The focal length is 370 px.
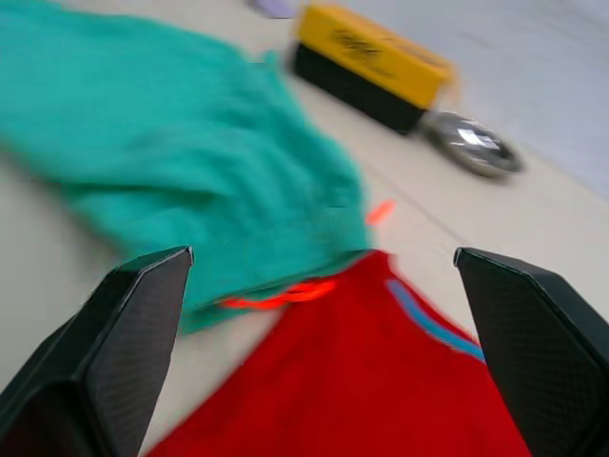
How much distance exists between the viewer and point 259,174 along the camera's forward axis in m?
0.231

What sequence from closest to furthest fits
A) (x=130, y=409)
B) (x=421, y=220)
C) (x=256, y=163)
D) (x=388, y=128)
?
(x=130, y=409)
(x=256, y=163)
(x=421, y=220)
(x=388, y=128)

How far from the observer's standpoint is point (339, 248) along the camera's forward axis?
0.690ft

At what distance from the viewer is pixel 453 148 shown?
0.489m

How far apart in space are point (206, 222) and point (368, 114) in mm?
348

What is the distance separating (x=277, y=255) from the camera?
0.200m

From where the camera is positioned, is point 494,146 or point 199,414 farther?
point 494,146

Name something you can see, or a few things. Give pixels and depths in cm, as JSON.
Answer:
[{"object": "orange drawstring", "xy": [286, 295], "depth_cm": 21.6}]

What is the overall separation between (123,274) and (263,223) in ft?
0.455

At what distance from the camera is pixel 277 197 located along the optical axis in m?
0.227

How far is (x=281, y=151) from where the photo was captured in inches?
10.57

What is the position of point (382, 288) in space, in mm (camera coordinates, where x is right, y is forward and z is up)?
(51, 250, -43)

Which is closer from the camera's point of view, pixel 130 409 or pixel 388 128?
pixel 130 409

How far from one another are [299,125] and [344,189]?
0.074m

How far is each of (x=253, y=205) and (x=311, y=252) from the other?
0.140 feet

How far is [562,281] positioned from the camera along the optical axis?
0.069 m

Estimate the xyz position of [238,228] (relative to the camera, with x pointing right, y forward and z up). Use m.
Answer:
(-0.036, 0.206, -0.002)

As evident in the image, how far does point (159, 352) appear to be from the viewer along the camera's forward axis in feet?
0.260
